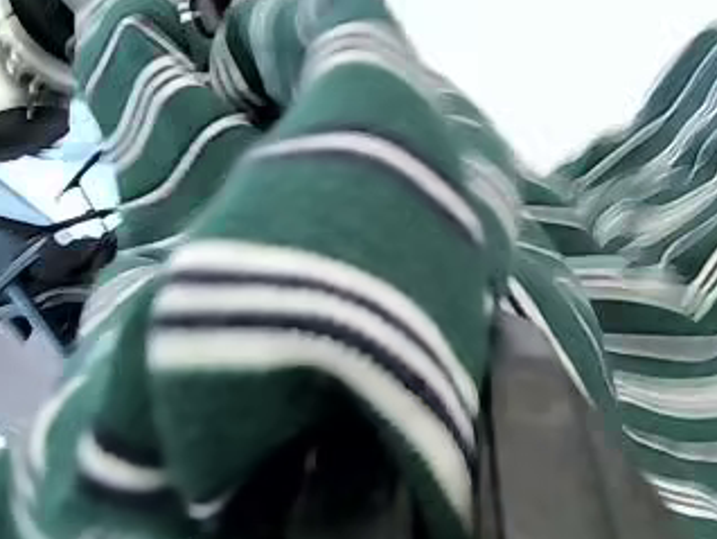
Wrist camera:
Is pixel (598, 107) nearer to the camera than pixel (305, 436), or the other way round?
pixel (305, 436)
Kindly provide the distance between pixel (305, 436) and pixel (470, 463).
about 0.6in
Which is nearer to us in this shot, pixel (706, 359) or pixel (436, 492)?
pixel (436, 492)
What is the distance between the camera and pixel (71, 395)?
about 2.9in
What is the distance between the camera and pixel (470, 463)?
about 2.5in
